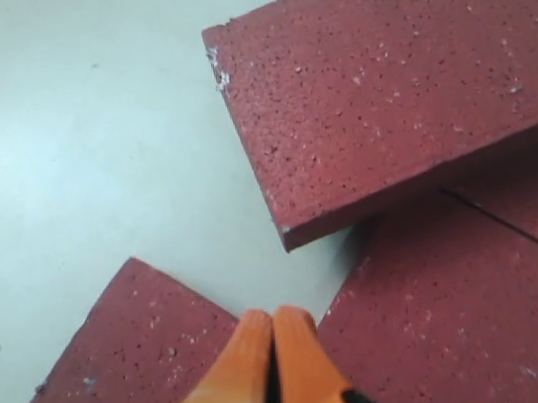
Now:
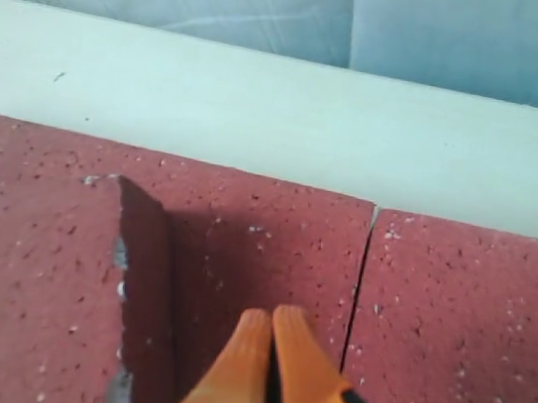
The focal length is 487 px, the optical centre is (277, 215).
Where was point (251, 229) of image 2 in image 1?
out of view
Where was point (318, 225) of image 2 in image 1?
out of view
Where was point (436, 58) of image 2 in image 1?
out of view
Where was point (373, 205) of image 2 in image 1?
out of view
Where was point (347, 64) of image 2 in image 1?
out of view
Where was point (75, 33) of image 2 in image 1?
out of view
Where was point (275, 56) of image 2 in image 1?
out of view
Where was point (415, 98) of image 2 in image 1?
out of view
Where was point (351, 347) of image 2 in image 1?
out of view
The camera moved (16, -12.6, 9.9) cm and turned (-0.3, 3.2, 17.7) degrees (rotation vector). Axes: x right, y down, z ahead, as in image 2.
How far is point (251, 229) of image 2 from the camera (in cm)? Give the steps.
Same point in image 1: out of view, so can't triangulate
Depth by eye ≈ 19.7 cm
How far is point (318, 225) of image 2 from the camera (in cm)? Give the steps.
Same point in image 1: out of view, so can't triangulate
Depth by eye ≈ 19.5 cm
